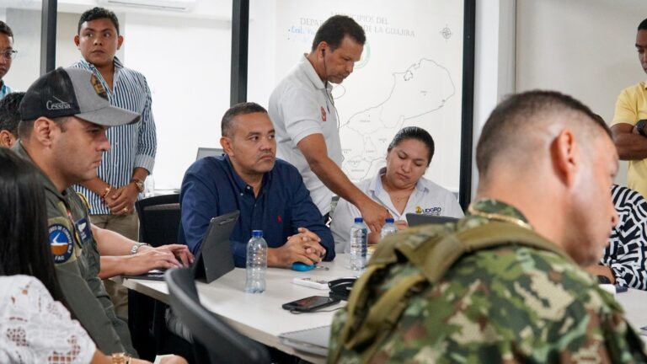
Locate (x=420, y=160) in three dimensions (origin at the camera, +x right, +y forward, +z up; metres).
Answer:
(0.47, 3.58, 0.10)

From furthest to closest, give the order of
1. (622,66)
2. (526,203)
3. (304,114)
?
(622,66) > (304,114) > (526,203)

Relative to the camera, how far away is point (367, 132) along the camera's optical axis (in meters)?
5.26

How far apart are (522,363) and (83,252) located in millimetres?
1621

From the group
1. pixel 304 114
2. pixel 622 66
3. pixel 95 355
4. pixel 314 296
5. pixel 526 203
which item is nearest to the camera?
pixel 526 203

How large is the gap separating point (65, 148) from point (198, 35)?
309cm

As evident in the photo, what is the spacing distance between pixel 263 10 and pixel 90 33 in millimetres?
1329

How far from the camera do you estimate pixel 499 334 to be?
809mm

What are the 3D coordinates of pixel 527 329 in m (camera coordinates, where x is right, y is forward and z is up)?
(0.22, 0.81, -0.16)

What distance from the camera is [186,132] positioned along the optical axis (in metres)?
5.02

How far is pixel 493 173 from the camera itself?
1.04 metres

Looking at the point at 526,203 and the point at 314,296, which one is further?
the point at 314,296

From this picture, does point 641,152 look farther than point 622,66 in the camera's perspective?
No

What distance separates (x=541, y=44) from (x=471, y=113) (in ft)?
2.36

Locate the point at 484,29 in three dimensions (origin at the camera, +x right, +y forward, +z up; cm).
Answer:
(122, 556, 116)

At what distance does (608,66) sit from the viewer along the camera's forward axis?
191 inches

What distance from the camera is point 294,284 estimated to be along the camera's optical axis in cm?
246

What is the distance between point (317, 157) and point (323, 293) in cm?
118

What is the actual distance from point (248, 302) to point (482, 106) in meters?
3.84

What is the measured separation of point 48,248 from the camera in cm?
147

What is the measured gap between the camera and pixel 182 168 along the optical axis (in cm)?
496

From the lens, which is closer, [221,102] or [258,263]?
[258,263]

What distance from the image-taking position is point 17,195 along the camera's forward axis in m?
1.40
